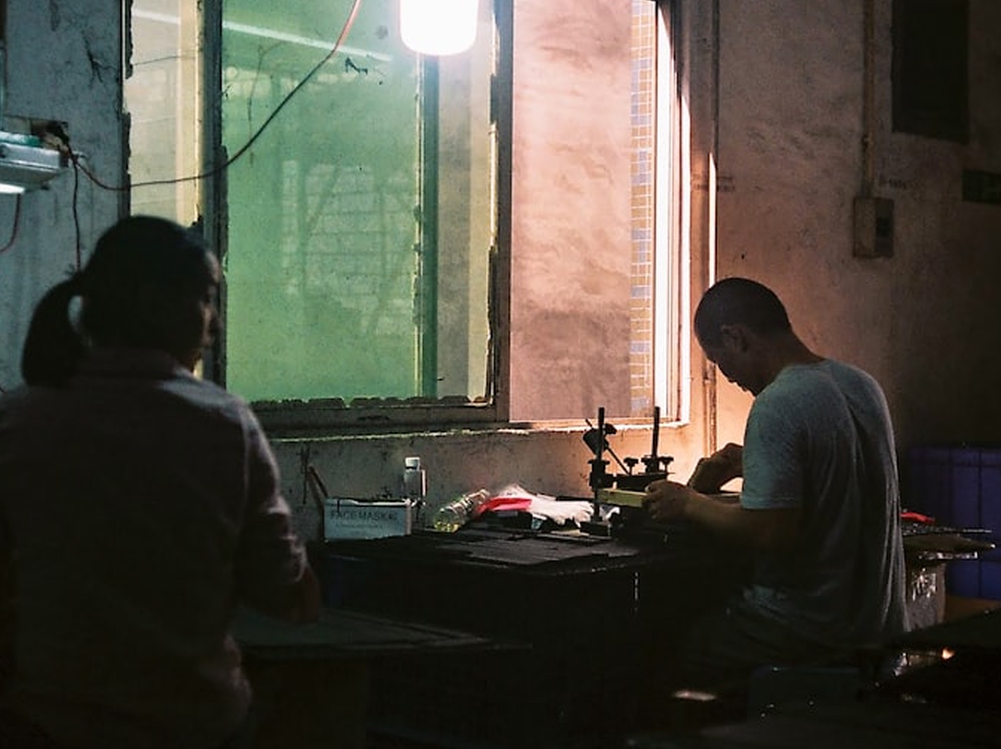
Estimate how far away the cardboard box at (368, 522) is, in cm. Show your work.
Opposite edges: (323, 519), (413, 519)
Actual size ≈ 29.9 cm
Size in the image = 413 − 323 = 90 px
Focal length ≈ 1490 px
Depth = focal length × actual size / size in the image = 1490 × 29.9 / 90 = 495.0 cm
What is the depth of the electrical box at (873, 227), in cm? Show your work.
Opposite edges: (873, 196), (873, 260)
Actual size ≈ 31.5 cm
Size in the image = 260 − 196 = 64 px
Depth = focal length × actual size / size in the image = 1490 × 31.5 / 64 = 733.4 cm
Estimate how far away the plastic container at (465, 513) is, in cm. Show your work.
Opposite edges: (433, 528), (489, 496)
Actual size ≈ 23.3 cm
Size in the image = √((489 − 433)² + (528 − 496)²) = 64 px
Depth = focal length × actual size / size in the image = 1490 × 23.3 / 64 = 542.5 cm
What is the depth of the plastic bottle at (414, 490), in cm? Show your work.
Opposite edges: (415, 456), (415, 524)
Actual size ≈ 24.3 cm
Size in the image = 524 − 456 = 68 px
Depth = focal length × actual size / size in the image = 1490 × 24.3 / 68 = 532.5 cm
